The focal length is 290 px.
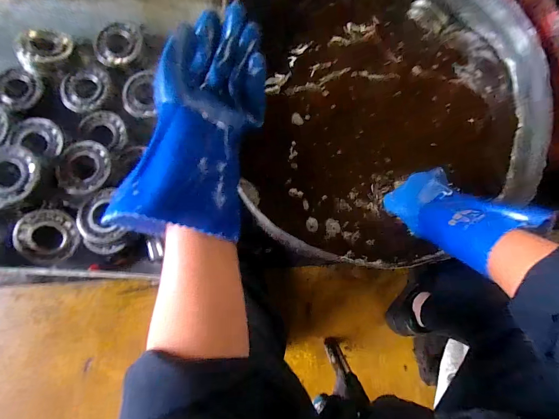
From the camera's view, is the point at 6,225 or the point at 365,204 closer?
the point at 365,204

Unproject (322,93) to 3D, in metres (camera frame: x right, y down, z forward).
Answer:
(0.079, -0.212, 0.531)

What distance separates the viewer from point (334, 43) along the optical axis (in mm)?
544

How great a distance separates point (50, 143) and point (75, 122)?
2.89 inches

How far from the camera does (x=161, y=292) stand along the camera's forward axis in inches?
10.46

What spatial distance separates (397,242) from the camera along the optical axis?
1.602ft

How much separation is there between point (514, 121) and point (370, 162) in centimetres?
27.5

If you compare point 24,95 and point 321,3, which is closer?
point 321,3

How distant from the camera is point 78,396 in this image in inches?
29.03

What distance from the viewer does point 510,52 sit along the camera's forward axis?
1.778ft

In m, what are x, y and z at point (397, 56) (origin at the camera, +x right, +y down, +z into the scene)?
(0.224, -0.291, 0.551)

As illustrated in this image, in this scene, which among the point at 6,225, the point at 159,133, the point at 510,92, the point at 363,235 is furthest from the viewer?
the point at 6,225

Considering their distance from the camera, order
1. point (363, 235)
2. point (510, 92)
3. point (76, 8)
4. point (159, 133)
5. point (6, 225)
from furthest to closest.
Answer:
point (76, 8), point (6, 225), point (510, 92), point (363, 235), point (159, 133)

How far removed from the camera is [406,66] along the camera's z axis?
21.64 inches

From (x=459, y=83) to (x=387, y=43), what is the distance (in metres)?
0.154

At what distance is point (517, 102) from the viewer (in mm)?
538

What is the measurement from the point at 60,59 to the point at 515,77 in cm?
96.8

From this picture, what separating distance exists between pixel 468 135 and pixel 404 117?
0.120m

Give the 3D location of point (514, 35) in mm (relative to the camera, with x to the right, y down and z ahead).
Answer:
(425, -314, 524)

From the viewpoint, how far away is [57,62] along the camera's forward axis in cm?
67.2

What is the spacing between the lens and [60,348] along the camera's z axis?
28.64 inches

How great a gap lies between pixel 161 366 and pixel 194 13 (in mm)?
845

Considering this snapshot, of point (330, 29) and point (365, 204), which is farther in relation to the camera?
point (330, 29)
